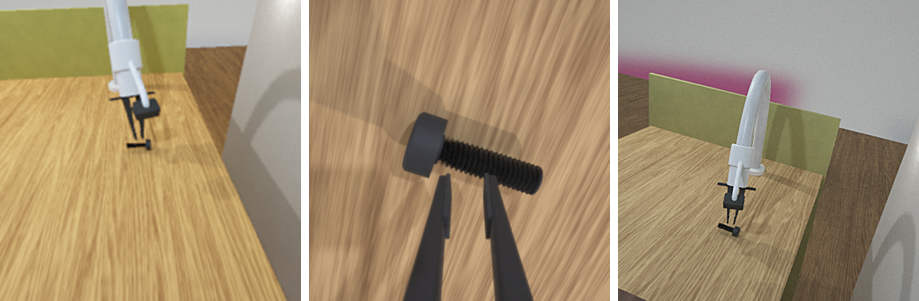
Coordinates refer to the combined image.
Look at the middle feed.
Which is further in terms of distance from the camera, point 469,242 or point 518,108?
point 469,242

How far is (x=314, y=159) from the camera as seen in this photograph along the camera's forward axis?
144mm

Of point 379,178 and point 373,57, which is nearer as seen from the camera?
point 373,57

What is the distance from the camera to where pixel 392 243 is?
16.2cm

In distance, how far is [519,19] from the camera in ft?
0.398

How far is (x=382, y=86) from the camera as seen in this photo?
0.131 meters

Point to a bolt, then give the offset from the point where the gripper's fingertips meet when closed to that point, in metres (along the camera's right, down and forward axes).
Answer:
[464, 157], offset (-0.001, -0.012, 0.006)

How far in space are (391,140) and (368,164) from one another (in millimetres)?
20

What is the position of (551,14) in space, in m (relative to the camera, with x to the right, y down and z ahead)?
(0.044, -0.065, 0.121)

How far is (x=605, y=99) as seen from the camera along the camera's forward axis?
0.133m

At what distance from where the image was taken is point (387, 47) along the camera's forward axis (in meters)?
0.125

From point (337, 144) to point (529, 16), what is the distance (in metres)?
0.119

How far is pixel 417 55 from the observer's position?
4.98 inches

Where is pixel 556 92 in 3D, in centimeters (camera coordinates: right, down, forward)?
(5.0, -3.0, 13.2)

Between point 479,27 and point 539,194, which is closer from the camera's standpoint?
point 479,27

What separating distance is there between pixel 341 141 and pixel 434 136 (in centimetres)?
6.2

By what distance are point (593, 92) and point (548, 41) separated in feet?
0.116

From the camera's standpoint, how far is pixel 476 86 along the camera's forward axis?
0.131m
